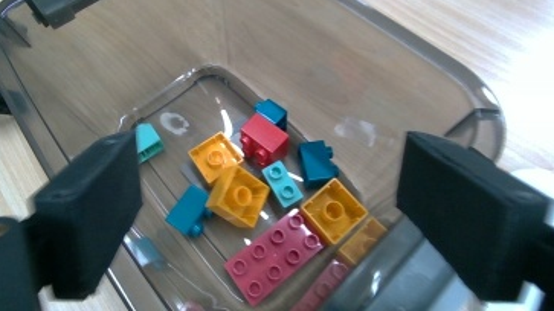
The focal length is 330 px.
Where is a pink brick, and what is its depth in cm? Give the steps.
Pixel: (263, 264)
Edge pixels: (238, 285), (308, 230)
Apparent size = √((308 − 238)² + (285 − 230)²) = 89 px
Real size ≈ 5.9 cm
Depth = focal length × real size / apparent size = 330 × 5.9 / 89 = 21.9 cm
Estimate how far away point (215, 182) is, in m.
0.246
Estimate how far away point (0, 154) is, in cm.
28.9
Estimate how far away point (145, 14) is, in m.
0.254
